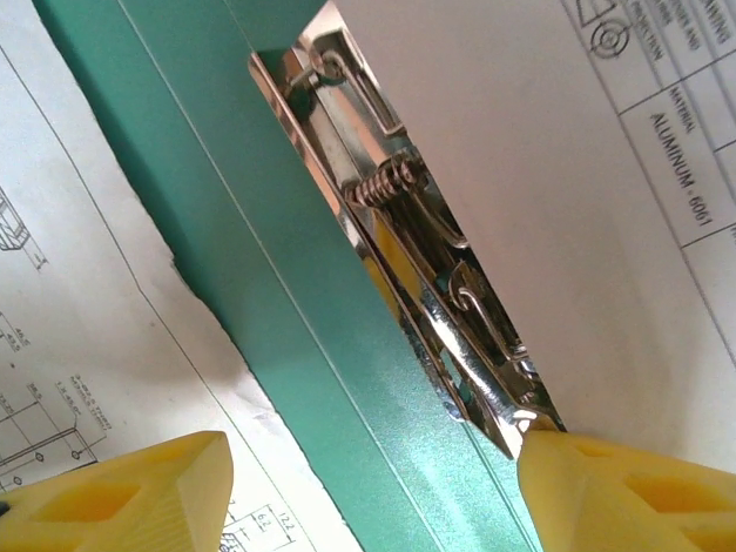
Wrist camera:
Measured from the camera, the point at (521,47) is 3 in away.
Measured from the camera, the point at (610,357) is 3 in away.
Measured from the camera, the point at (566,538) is 3 in away.
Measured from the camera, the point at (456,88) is 3 in away.
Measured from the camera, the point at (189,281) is 4 in away.
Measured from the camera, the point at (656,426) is 3 in away.
